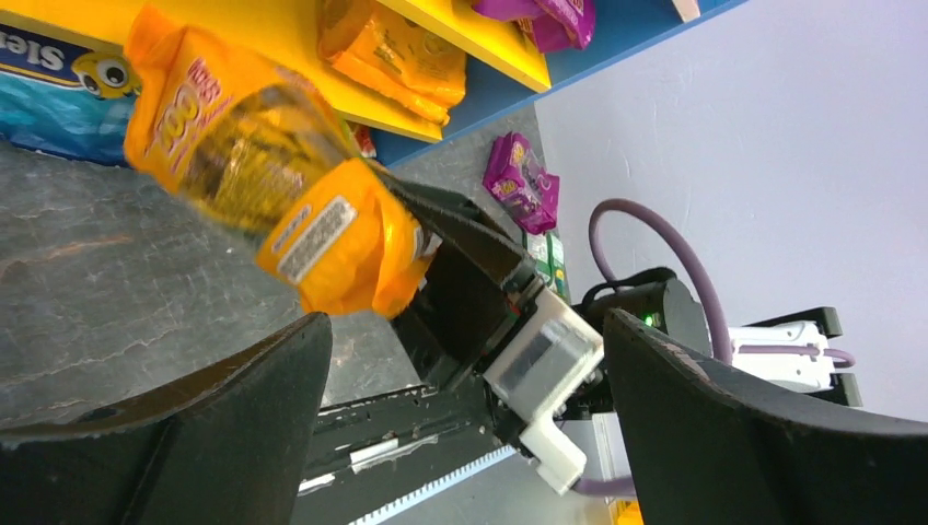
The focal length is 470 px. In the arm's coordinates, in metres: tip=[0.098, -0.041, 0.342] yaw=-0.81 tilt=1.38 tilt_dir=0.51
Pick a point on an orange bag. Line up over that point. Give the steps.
Orange bag: at (240, 139)
Spot straight below the gripper: (105, 395)
Gap right in the image ≈ -0.039 m (measured parallel to the ground, though from here the point appears right of the landing spot)
Gap up in the image ≈ 0.091 m
Image right, in the arm's axes = (cos(yaw), sin(yaw)) = (cos(-0.81), sin(-0.81)) = (0.689, -0.724)
Image up, in the arm's axes = (-sin(yaw), cos(yaw)) = (0.724, 0.689)
Move = gap right · image right + gap up · image up = -0.039 · (0.689, -0.724) + 0.091 · (0.724, 0.689) = (0.039, 0.091) m
Target = tip + move = (0.098, -0.041) + (0.039, 0.091) = (0.137, 0.050) m
Length of the move = √(0.039² + 0.091²) = 0.099 m
Already lined up (within 0.02 m)? 0.099 ≥ 0.02, so no
